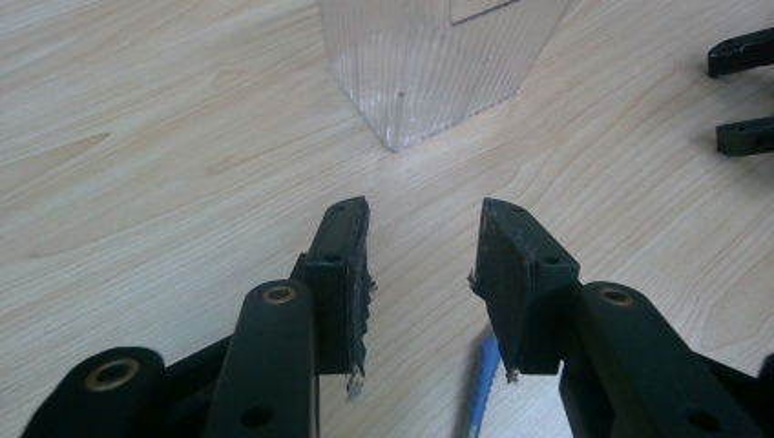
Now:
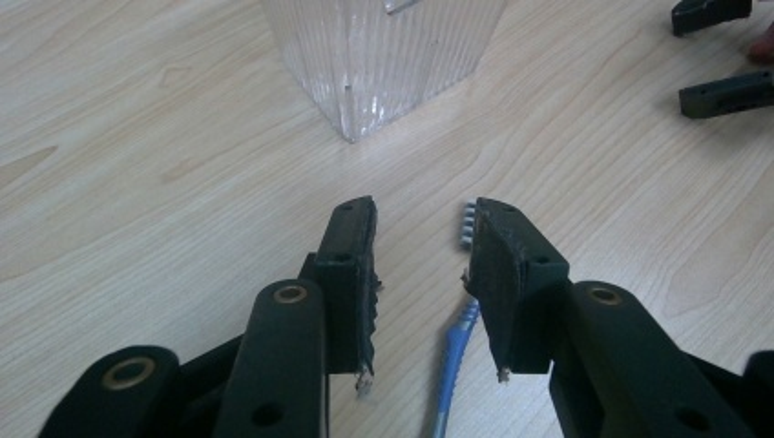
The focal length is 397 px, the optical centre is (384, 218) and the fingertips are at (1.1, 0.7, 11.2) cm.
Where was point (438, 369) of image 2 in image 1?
[470, 382]
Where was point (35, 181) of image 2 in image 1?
[86, 164]
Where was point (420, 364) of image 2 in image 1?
[452, 375]
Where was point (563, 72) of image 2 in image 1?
[600, 102]
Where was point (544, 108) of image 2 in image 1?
[582, 134]
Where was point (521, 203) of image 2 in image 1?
[557, 223]
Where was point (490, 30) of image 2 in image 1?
[535, 55]
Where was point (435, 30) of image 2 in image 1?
[489, 47]
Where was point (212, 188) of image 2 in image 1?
[255, 184]
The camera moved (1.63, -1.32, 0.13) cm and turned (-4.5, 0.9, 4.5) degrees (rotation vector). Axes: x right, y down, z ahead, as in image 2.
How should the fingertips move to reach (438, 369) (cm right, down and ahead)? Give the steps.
Same point in image 1: (470, 382)
Lens distortion: small
Corrected for the turn = (470, 382) rotated by (4.5, -0.9, -4.5) degrees = (472, 339)
Shift in x = 472 - 438 = 34 px
Pixels from centre = 472 - 384 = 88 px
Depth = (focal length * move right - pixels from centre * move ahead) / shift = (397 * 1.63 - 88 * 0.13) / 34 = (647.11 - 11.44) / 34 = 635.67 / 34 = 18.7 cm
Right of the camera = (x - centre x) * depth / focal length = (438 - 384) * 18.7 / 397 = 2.5 cm
Down from the camera = (y - centre y) * depth / focal length = (369 - 218) * 18.7 / 397 = 7.1 cm
From the fingertips = (right, down, depth) - fingertips = (2.5, 7.1, 18.7) - (1.1, 0.7, 11.2) = (1.4, 6.4, 7.5) cm
Would closing now pinch that exact spot? no
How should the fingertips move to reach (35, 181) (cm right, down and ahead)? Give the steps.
Same point in image 1: (86, 164)
Lens distortion: small
Corrected for the turn = (86, 164) rotated by (4.5, -0.9, -4.5) degrees = (68, 156)
Shift in x = 68 - 35 = 33 px
Pixels from centre = 68 - 384 = -316 px
Depth = (focal length * move right - pixels from centre * move ahead) / shift = (397 * 1.63 - (-316) * 0.13) / 33 = (647.11 - (-41.08)) / 33 = 688.19 / 33 = 20.9 cm
Right of the camera: about -18.6 cm
Down from the camera: about -2.0 cm
From the fingertips = (right, down, depth) - fingertips = (-18.6, -2.0, 20.9) - (1.1, 0.7, 11.2) = (-19.7, -2.7, 9.7) cm
Would closing now pinch that exact spot? no
